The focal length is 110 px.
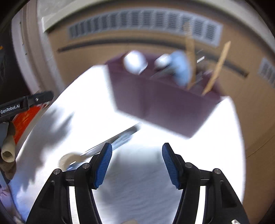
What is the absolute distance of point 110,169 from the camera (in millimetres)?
149

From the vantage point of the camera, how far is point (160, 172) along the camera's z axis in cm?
14.8

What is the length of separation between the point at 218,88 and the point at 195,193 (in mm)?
142

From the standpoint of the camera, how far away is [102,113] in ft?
0.736

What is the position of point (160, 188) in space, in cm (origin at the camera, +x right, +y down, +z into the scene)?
(3.6, 10.6, 13.1)

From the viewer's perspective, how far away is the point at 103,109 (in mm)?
232

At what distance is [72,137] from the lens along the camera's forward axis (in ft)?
0.608

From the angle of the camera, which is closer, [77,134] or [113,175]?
[113,175]

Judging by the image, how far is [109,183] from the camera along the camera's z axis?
5.30 inches

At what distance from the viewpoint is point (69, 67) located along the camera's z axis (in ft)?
1.512

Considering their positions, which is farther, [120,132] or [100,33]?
[100,33]

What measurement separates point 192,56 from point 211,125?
0.156m

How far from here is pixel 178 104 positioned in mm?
138

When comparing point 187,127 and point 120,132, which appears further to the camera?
point 120,132

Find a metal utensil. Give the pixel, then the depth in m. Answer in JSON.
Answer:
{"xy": [121, 135], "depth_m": 0.190}

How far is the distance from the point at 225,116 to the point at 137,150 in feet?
0.836

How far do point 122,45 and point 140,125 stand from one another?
0.292 meters

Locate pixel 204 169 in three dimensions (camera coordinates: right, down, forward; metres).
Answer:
(0.119, 0.092, 0.142)
